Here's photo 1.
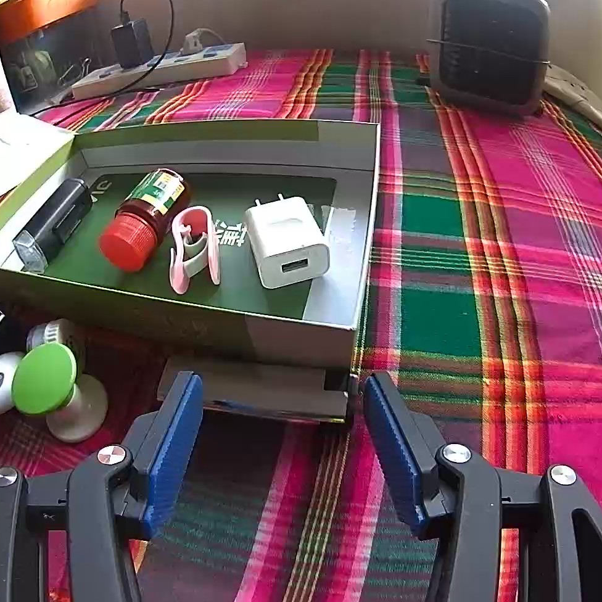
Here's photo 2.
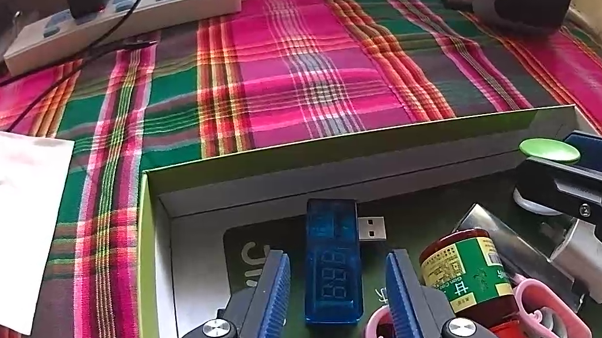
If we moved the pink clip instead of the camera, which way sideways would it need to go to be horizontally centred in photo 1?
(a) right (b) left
(a) right
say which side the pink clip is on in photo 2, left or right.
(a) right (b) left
(a) right
